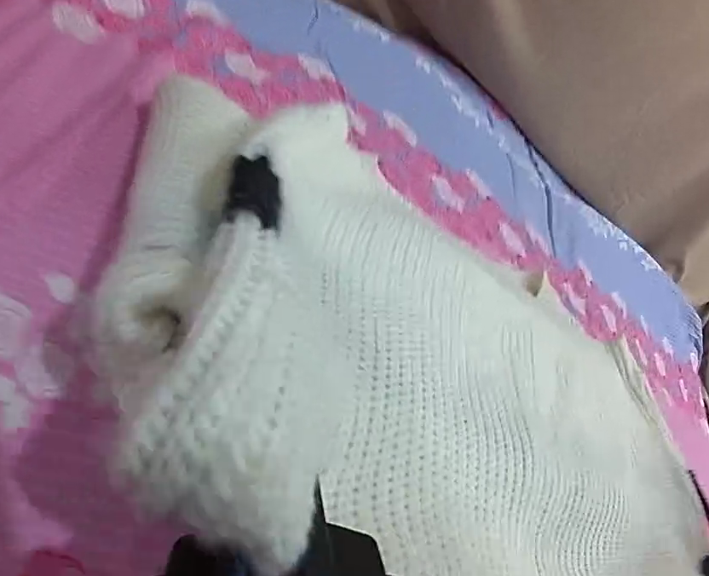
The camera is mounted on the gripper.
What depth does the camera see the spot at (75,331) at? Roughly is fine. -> Around 17 cm
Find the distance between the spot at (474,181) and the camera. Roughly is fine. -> Around 51 cm
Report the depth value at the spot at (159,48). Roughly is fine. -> Around 30 cm
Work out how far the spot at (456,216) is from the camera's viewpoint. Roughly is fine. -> Around 43 cm
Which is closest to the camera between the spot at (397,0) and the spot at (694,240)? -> The spot at (397,0)
